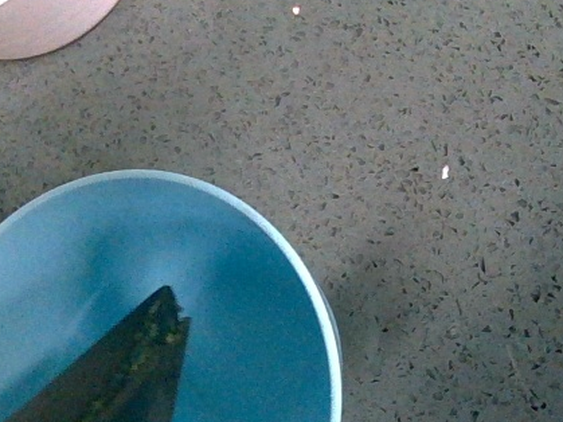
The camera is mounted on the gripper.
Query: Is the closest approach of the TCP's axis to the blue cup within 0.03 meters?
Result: no
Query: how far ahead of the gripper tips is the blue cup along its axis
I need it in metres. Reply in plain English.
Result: Only counting the approach direction, the blue cup is forward of the fingertip plane by 0.019 meters.
